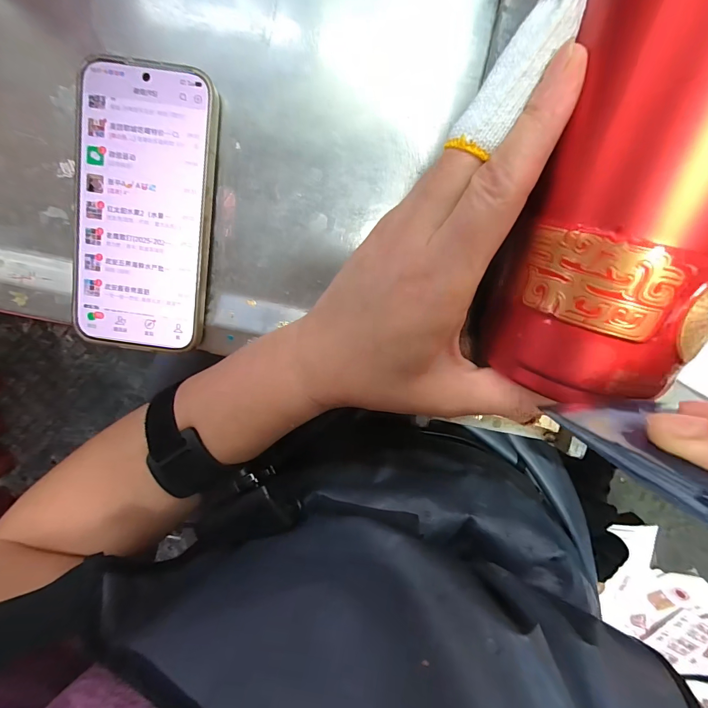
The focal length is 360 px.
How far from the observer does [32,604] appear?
0.542ft

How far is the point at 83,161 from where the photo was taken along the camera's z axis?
205 mm

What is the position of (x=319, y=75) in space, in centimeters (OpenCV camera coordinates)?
(-2.0, -15.9, 20.6)

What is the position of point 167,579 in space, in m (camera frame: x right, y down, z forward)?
(-0.102, 0.124, 0.200)

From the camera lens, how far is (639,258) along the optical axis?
0.112m

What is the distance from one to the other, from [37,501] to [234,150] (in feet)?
0.799

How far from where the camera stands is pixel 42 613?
6.41 inches

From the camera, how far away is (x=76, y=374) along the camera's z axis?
2.694 ft

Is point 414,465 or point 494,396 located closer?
point 494,396

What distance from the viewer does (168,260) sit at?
0.698 ft

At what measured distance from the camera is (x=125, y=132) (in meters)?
0.202

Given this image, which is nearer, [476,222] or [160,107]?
[476,222]

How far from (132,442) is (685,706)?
0.289 metres

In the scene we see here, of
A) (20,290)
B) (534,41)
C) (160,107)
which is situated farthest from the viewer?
(20,290)

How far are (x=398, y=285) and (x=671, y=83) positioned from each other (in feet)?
0.327

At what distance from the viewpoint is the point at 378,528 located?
20.4cm

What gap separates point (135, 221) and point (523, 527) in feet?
1.000

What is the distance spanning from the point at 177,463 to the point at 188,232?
13.1cm

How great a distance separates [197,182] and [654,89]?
0.203m

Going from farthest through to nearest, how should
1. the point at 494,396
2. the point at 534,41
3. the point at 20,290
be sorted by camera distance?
1. the point at 20,290
2. the point at 494,396
3. the point at 534,41

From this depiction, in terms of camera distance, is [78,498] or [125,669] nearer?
[125,669]

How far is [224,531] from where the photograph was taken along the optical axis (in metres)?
0.220

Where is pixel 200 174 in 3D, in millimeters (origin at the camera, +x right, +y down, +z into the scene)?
(-86, -101, 205)
